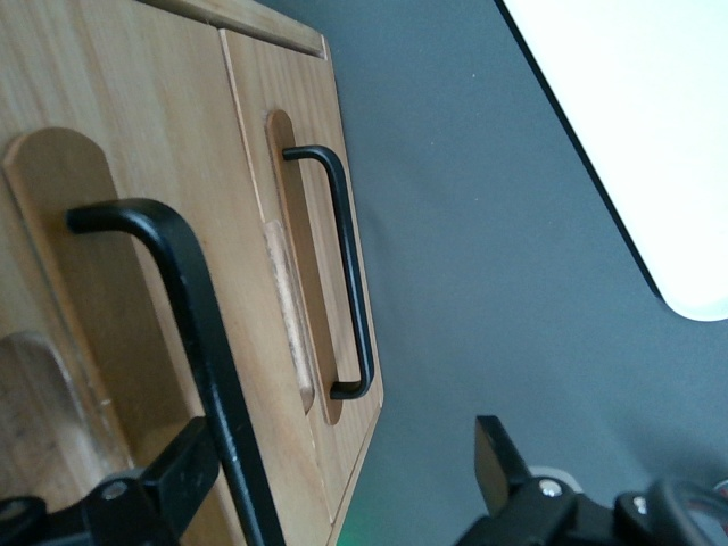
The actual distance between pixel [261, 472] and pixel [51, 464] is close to 2.3 inches.
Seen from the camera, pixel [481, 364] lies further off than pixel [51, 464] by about 11.8 inches.
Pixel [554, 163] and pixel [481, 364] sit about 7.6 inches from each other.
